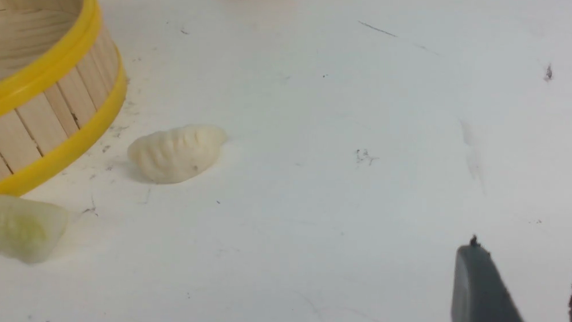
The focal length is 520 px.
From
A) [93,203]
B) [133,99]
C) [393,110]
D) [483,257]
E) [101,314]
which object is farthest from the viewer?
[133,99]

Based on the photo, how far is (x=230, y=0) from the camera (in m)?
0.486

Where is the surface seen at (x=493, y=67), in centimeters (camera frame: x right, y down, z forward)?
(15.0, -6.8, 36.7)

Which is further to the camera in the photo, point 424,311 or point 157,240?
point 157,240

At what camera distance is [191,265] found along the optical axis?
0.275m

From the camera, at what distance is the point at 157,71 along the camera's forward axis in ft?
1.351

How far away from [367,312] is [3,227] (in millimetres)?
195

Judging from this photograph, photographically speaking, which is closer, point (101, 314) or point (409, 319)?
point (409, 319)

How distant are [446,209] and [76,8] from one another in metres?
0.307

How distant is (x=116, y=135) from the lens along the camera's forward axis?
0.360m

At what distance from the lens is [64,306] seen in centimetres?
26.7

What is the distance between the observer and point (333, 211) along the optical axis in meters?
0.290

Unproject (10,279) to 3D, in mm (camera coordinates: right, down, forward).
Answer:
(-142, 62, 283)

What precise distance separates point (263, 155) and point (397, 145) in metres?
0.084

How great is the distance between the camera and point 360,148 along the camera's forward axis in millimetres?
323

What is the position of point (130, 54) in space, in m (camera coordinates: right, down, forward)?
(-0.125, -0.087, 0.435)

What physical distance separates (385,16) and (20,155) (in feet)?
0.955

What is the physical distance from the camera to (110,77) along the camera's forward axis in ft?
1.217

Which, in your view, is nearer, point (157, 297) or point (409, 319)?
point (409, 319)

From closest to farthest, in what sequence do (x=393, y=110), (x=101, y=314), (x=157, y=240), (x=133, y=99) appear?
(x=101, y=314) < (x=157, y=240) < (x=393, y=110) < (x=133, y=99)

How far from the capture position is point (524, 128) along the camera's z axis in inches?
12.54

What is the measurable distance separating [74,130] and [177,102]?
0.235 ft

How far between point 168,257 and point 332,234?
87 millimetres
